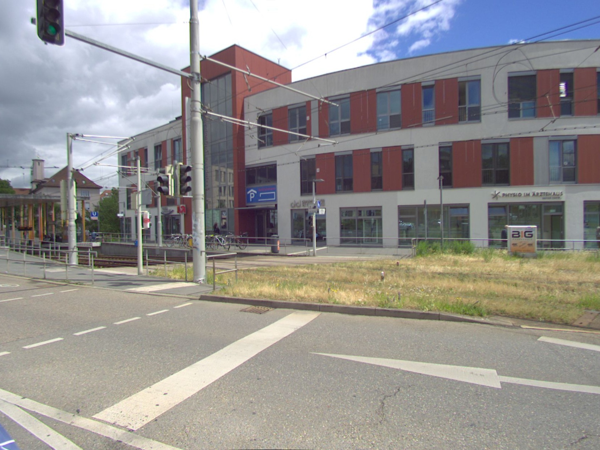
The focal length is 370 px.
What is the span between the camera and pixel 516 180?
2407cm

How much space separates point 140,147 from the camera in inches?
1684

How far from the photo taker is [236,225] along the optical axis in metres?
31.1

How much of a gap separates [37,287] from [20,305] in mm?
3392

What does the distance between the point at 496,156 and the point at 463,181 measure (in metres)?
2.43

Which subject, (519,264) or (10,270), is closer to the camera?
(519,264)

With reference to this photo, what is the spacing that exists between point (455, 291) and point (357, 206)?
17.8 m

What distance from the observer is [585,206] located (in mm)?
23817

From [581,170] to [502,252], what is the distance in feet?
32.7

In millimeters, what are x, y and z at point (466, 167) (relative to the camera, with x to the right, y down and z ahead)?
(10487, -3582, 24514)

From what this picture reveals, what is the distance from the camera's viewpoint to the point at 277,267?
14371 millimetres

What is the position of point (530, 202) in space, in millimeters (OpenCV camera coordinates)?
(14065, -1366, 24068)

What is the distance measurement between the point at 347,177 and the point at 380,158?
2.58 metres

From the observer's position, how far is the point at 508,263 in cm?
1582

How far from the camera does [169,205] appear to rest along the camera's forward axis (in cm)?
3916

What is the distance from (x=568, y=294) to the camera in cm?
827

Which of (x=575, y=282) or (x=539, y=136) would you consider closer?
(x=575, y=282)

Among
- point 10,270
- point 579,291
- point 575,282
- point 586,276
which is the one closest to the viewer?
point 579,291

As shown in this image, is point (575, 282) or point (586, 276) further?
point (586, 276)

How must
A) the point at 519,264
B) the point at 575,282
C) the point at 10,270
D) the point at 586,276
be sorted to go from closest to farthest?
the point at 575,282
the point at 586,276
the point at 519,264
the point at 10,270

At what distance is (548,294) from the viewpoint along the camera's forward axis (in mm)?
8177

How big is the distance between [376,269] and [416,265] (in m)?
1.76

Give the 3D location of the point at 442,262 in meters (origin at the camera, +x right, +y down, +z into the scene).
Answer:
(5.77, 1.47, 15.72)
